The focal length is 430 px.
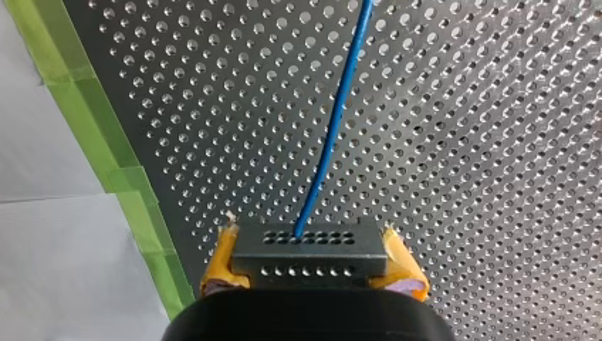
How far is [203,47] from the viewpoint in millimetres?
371

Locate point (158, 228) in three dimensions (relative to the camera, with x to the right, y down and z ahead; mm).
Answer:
(-159, 50, 471)

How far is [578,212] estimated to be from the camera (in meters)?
0.440

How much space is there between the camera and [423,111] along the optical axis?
1.286 feet

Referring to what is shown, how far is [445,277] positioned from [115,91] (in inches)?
15.78

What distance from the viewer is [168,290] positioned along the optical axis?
0.517m

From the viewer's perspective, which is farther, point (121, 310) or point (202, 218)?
point (121, 310)

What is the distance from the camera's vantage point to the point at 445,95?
386mm

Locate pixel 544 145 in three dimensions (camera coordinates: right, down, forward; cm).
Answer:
(22.7, -3.5, 40.4)

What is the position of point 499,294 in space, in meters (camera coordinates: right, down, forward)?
(0.229, 0.131, 0.501)

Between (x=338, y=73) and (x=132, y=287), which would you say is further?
(x=132, y=287)

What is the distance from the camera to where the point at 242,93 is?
0.393 m

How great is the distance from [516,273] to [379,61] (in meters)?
0.293

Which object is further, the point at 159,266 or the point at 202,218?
the point at 159,266

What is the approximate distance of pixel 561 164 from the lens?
0.414 m

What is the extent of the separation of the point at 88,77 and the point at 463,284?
0.447 m

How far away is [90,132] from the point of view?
41.6cm

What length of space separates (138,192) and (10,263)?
213mm

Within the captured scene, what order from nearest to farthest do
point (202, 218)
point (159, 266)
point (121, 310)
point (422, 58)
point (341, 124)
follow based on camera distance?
1. point (422, 58)
2. point (341, 124)
3. point (202, 218)
4. point (159, 266)
5. point (121, 310)

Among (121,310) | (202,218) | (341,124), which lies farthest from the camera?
(121,310)

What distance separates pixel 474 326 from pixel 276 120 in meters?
0.357

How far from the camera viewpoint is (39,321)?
0.579m

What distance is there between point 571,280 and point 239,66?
1.420 ft
